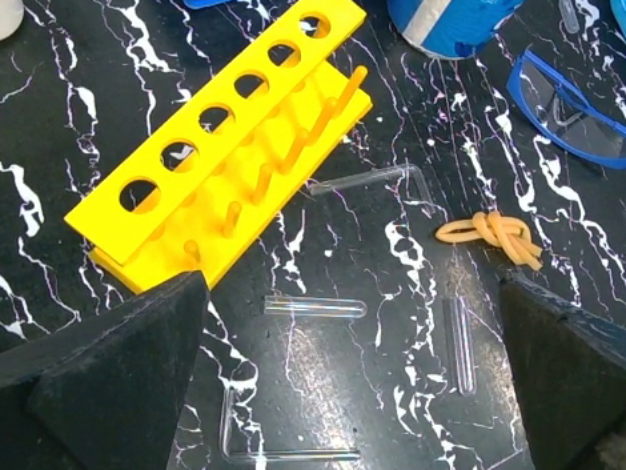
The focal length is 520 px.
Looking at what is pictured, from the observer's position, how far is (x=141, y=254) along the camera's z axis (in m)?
0.360

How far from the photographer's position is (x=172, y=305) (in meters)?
0.126

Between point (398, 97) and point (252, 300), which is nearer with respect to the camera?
point (252, 300)

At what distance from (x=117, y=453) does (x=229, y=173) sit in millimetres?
299

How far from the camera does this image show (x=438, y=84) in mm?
458

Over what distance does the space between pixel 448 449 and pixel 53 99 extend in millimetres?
386

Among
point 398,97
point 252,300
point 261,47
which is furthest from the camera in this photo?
point 398,97

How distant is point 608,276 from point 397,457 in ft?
0.816

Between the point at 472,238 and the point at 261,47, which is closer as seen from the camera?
the point at 261,47

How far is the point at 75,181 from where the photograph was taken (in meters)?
0.376

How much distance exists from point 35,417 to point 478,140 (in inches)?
17.12

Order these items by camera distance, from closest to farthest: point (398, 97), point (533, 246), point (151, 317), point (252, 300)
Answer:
point (151, 317) → point (252, 300) → point (533, 246) → point (398, 97)

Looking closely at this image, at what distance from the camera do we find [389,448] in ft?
1.230

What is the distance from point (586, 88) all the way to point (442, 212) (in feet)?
0.720

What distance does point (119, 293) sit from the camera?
1.195 feet

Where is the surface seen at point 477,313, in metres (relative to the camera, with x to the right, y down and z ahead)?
(0.133, 0.064, 0.413)

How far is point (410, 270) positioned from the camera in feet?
1.345

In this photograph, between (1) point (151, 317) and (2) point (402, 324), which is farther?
(2) point (402, 324)

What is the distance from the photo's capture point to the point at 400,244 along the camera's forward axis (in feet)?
1.358

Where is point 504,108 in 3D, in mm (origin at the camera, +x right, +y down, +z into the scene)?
(178, -118, 466)

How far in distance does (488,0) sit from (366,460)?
35.4 centimetres

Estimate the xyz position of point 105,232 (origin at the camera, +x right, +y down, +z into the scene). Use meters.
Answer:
(-0.109, -0.002, 0.283)

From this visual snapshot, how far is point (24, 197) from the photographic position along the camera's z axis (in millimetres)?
367
